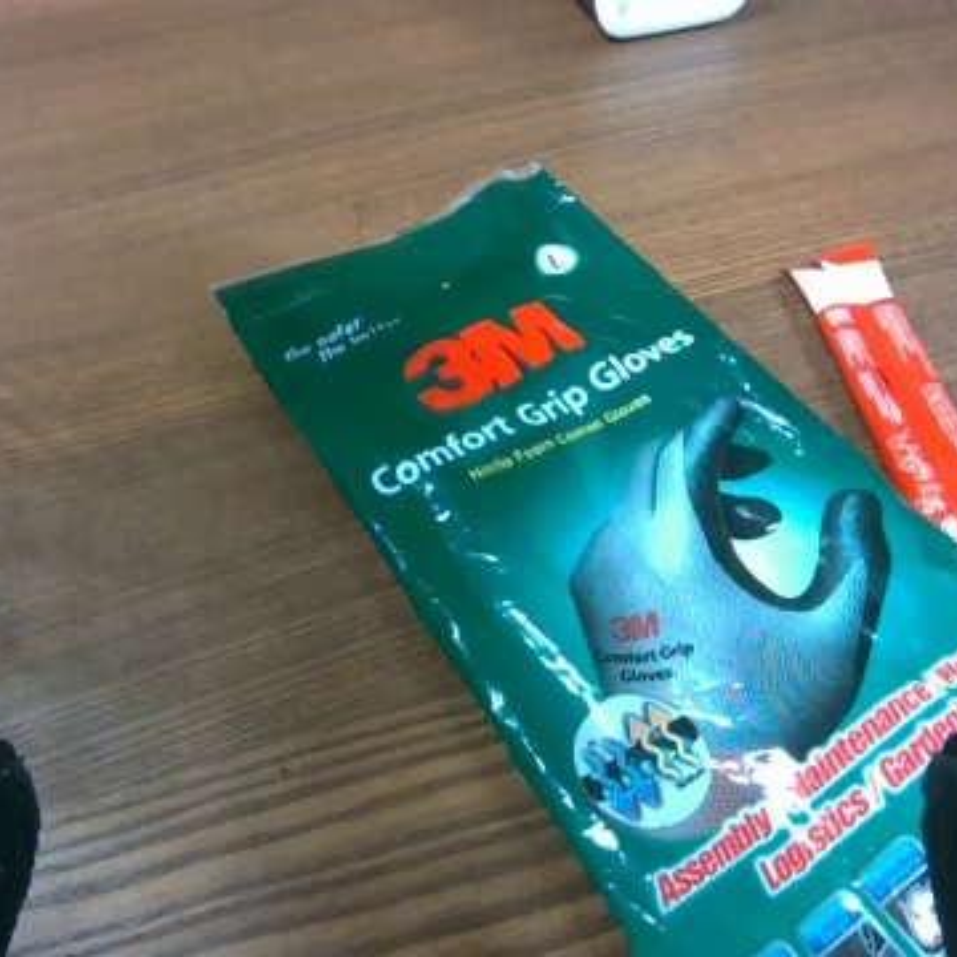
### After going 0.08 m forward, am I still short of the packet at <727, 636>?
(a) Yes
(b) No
(a)

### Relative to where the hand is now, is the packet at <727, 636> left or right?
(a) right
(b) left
(a)

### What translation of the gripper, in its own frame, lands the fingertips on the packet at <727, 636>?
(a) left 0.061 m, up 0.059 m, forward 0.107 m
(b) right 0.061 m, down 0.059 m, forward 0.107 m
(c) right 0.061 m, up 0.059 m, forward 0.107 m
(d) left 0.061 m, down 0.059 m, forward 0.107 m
(b)

